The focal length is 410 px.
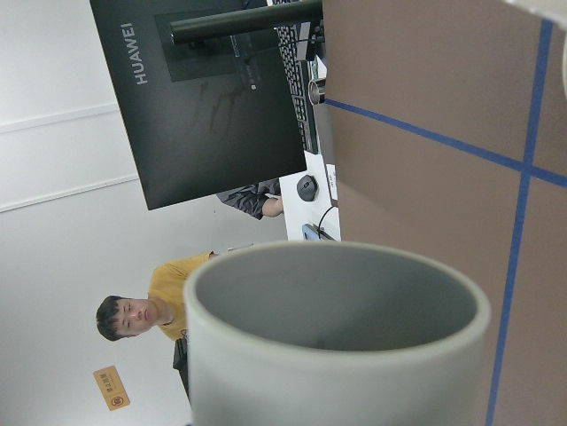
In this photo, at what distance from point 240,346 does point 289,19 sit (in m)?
0.719

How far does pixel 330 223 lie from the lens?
116.1 cm

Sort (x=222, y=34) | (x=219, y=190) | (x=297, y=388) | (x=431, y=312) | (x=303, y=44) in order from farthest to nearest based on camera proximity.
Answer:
1. (x=303, y=44)
2. (x=219, y=190)
3. (x=222, y=34)
4. (x=431, y=312)
5. (x=297, y=388)

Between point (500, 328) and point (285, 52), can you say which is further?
point (285, 52)

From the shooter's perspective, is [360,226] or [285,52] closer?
[360,226]

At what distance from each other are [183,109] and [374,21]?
1.195 feet

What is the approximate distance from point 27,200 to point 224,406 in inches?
106.70

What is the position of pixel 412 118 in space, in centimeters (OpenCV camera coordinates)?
(16.1, -11.7, 51.6)

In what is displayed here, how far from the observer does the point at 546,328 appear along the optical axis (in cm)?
40.8

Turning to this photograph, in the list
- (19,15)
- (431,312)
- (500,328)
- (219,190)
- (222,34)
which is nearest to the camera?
(431,312)

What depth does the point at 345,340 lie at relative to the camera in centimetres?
15.1

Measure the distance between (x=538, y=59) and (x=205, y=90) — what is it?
0.548m

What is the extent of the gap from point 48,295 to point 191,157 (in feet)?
7.720

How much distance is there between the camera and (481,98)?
40.5cm

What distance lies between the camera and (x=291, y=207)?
1.456 m

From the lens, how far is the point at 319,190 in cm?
116.5

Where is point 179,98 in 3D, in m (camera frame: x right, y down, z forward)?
(-0.187, -0.202, 0.730)

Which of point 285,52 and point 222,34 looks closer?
point 222,34

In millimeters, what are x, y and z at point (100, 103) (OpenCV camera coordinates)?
(-1049, -617, 2334)

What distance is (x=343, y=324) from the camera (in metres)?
0.151

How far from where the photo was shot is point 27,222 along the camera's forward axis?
2.403 meters

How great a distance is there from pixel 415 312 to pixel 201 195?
2.124 feet

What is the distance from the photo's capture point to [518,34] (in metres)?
0.349
